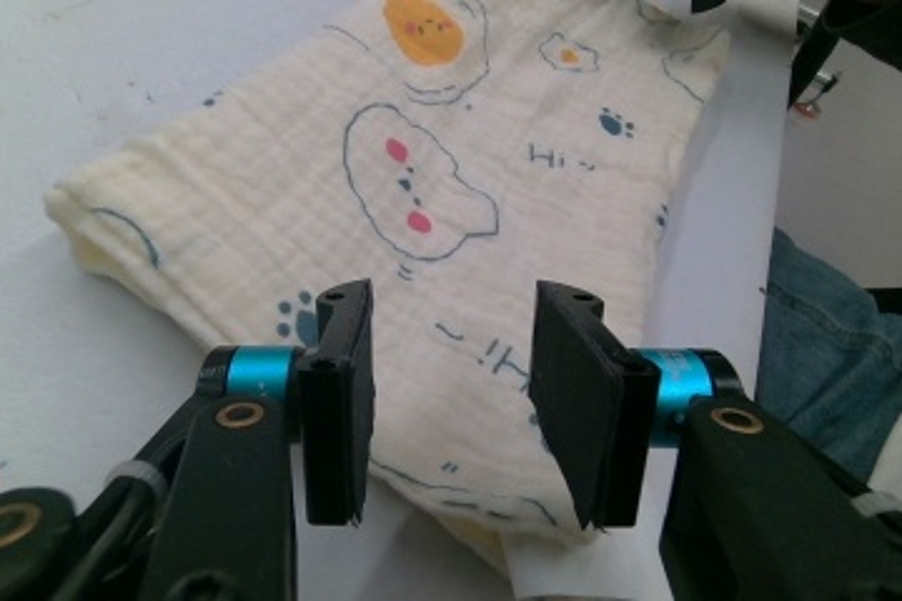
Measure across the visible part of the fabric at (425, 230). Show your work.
Actual size ~ 15.8 cm
Endpoints: (128, 144), (650, 296)
Size in pixels = sqrt((650 - 128)**2 + (296 - 144)**2) = 544 px
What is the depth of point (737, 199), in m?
0.22
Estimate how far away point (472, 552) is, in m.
0.12
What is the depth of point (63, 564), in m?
0.05
